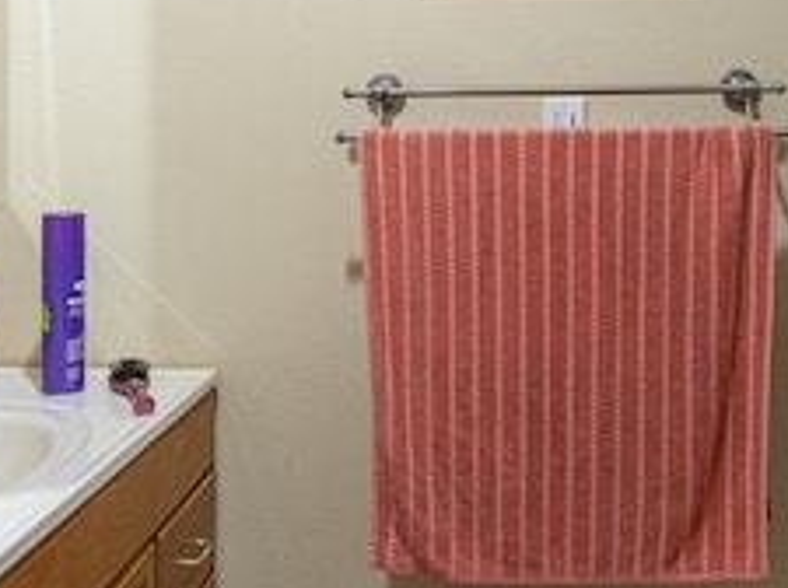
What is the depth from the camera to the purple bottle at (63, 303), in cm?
177.8
